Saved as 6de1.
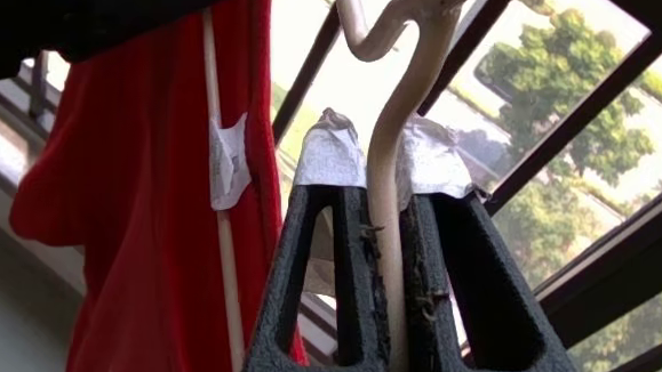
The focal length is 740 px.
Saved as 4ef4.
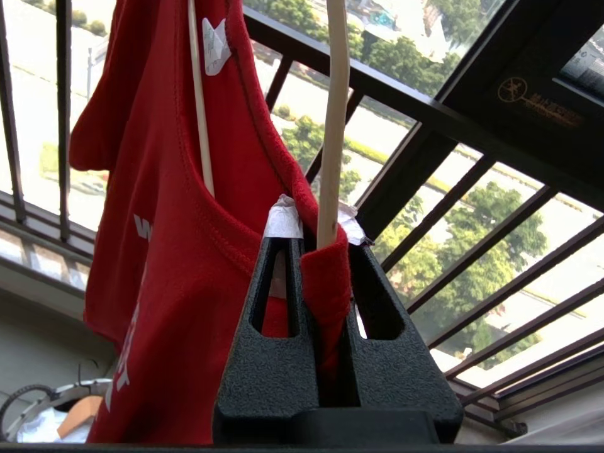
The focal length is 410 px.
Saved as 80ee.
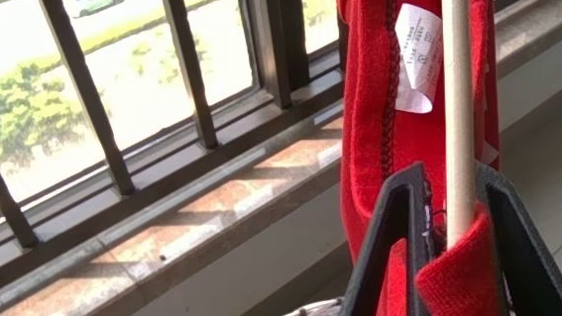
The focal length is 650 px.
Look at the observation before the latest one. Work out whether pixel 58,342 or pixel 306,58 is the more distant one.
pixel 58,342
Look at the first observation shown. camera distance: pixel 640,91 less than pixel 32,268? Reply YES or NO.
YES
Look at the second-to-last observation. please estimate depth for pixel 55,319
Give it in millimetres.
about 1014 millimeters
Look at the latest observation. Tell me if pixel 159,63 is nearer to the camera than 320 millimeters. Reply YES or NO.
NO
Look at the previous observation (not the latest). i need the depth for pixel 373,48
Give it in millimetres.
about 552 millimeters
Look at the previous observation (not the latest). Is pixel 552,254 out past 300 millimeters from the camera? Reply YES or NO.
YES
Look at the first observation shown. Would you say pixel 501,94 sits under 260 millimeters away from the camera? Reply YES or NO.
NO
